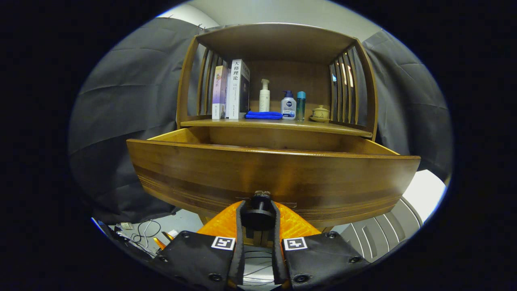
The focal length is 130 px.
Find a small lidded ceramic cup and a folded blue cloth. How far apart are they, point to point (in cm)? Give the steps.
Small lidded ceramic cup: at (321, 112), depth ≈ 48.9 cm
Folded blue cloth: at (263, 116), depth ≈ 46.3 cm
Gap across the image ≈ 24.2 cm
Depth gap = 48.9 - 46.3 = 2.6 cm
Straight-line distance = sqrt(gap across the image^2 + depth gap^2) = sqrt(24.2^2 + 2.6^2) = 24.3 cm
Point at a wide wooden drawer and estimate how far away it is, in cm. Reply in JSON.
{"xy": [274, 178], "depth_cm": 14.3}
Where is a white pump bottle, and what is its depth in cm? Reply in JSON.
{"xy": [264, 95], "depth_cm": 49.3}
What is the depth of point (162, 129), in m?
0.691
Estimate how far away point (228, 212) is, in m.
0.112
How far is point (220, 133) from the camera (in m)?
0.423
